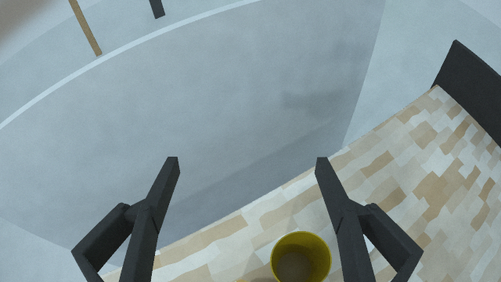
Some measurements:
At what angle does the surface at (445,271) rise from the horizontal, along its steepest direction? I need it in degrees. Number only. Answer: 0
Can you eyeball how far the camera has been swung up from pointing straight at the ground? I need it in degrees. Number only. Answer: 35
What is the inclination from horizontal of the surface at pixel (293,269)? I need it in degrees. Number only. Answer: 0
